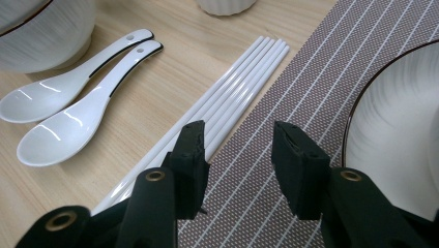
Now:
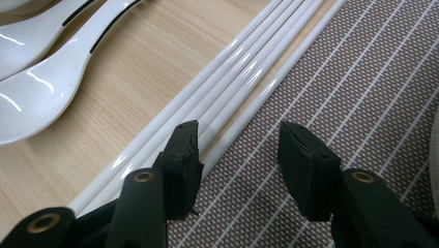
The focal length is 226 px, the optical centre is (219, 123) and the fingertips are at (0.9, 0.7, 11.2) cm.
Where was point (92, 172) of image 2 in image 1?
[109, 185]
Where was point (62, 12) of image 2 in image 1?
[89, 68]
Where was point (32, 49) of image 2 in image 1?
[66, 95]
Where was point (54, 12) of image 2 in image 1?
[83, 68]
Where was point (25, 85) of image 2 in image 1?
[62, 121]
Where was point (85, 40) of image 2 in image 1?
[106, 87]
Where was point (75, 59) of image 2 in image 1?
[98, 101]
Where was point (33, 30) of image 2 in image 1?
[67, 81]
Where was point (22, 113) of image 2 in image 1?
[60, 142]
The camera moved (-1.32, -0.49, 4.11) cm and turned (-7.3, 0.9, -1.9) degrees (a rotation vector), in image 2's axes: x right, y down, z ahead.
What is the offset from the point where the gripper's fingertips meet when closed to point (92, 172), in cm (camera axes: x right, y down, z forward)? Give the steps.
Match in image 1: (109, 185)
Lens distortion: small
Without the rotation = (109, 185) rotated by (7.3, -0.9, 1.9) degrees = (106, 152)
Shift in y = 152 − 172 = -20 px
Pixels from centre = 152 − 123 = 29 px
Depth = (focal length × move down − pixels from centre × move ahead) ÷ shift = (226 × (-0.49) − 29 × 4.11) ÷ (-20) = (-110.74 − 119.19) ÷ (-20) = -229.93 ÷ (-20) = 11.5 cm
Right of the camera = (x − centre x) × depth ÷ focal length = (92 − 219) × 11.5 ÷ 226 = -6.5 cm
Down from the camera = (y − centre y) × depth ÷ focal length = (172 − 123) × 11.5 ÷ 226 = 2.5 cm
Offset = (right, down, depth) − fingertips = (-6.5, 2.5, 11.5) − (0.9, 0.7, 11.2) = (-7.4, 1.8, 0.3) cm
Between the fingers? no
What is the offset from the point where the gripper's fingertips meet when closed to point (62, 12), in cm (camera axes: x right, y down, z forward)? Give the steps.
Match in image 1: (89, 68)
Lens distortion: small
Without the rotation = (89, 68) rotated by (7.3, -0.9, 1.9) degrees = (81, 31)
Shift in x = 81 − 62 = 19 px
Pixels from centre = 81 − 219 = -138 px
Depth = (focal length × move right − pixels from centre × move ahead) ÷ shift = (226 × (-1.32) − (-138) × 4.11) ÷ 19 = (-298.32 − (-567.18)) ÷ 19 = 268.86 ÷ 19 = 14.2 cm
Right of the camera ≈ -10.0 cm
Down from the camera ≈ -7.1 cm
Offset = (right, down, depth) − fingertips = (-10.0, -7.1, 14.2) − (0.9, 0.7, 11.2) = (-10.9, -7.8, 3.0) cm
Between the fingers? no
